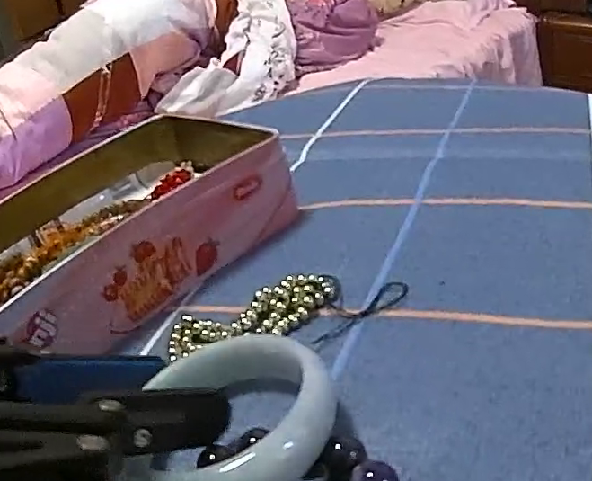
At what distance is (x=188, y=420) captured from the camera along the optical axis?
0.154 metres

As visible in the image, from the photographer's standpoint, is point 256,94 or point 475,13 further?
point 475,13

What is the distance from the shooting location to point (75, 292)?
22.3cm

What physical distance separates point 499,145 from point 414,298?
0.489 feet

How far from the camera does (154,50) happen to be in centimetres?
104.4

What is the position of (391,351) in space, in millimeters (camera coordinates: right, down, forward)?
(33, 39, 190)

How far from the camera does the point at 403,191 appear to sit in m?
0.290

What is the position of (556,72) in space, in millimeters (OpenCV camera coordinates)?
(734, -547, 1489)

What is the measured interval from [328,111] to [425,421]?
298 millimetres

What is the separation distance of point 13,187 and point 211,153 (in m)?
0.775

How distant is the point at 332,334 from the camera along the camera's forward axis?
0.678ft

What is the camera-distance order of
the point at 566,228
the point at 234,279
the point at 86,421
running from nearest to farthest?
the point at 86,421 < the point at 566,228 < the point at 234,279

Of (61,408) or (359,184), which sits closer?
(61,408)

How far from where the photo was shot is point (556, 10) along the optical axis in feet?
4.913

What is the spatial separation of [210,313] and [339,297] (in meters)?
0.059

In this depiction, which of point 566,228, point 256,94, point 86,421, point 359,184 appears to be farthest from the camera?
point 256,94

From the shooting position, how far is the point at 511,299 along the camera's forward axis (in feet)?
0.648

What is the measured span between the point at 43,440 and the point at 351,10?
130.4 cm

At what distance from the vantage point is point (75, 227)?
1.144 feet

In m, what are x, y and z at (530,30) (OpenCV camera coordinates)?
(0.625, -0.651, 1.437)

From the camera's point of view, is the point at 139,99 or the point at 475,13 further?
the point at 475,13

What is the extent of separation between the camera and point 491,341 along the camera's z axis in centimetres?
18.1

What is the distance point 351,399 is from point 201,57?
3.585 feet
